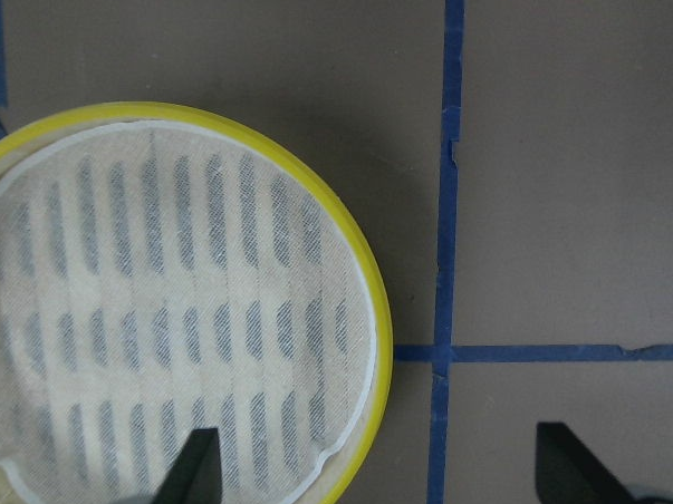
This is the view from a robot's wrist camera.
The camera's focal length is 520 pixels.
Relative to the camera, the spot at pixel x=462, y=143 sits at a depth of 11 inches.
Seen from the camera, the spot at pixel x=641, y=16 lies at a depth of 11 inches.
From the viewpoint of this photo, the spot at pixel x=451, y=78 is 11 inches away.
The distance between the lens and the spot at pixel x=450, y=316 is 12 inches.
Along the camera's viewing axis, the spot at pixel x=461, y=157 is 11 inches out.
